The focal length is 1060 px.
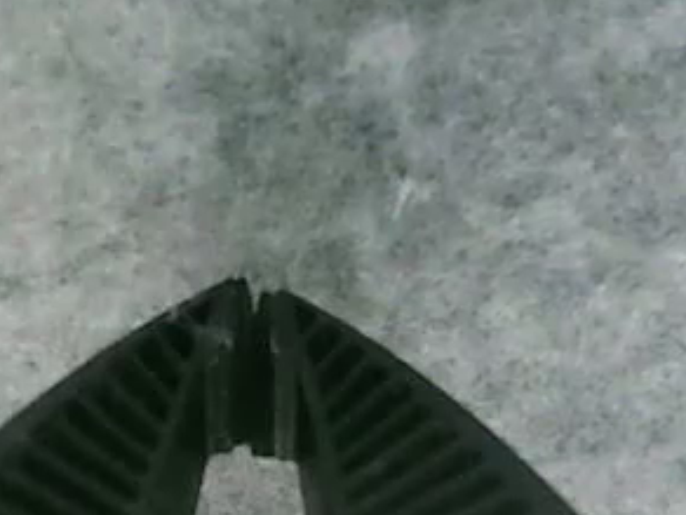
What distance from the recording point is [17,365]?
14.1 cm

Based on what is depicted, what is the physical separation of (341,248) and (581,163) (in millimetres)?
32

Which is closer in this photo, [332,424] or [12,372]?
[332,424]

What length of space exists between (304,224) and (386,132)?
16mm

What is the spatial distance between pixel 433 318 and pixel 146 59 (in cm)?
5.0

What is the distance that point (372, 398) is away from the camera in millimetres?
112

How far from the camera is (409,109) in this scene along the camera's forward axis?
131mm

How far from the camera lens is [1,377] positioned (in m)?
0.141

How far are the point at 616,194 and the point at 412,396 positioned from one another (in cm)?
4.3

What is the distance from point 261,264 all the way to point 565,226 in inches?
1.54

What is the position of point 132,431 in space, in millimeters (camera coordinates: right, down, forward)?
(-21, 17, 109)

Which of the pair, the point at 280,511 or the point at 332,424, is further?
the point at 280,511

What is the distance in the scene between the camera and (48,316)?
0.455 feet

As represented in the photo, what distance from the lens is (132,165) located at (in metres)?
0.132

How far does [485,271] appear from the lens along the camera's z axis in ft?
0.457

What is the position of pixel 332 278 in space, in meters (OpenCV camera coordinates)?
(-0.001, 0.003, 0.139)

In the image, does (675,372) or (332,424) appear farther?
(675,372)

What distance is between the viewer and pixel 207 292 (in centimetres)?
13.0

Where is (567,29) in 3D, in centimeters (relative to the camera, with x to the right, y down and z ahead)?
(2.7, -2.8, 12.9)

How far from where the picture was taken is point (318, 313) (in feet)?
0.407
